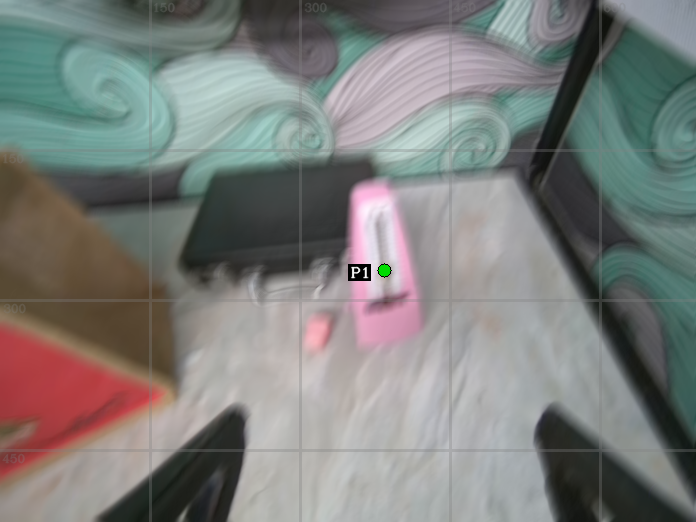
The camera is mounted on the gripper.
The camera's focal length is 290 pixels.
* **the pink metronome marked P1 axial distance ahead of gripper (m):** 0.24
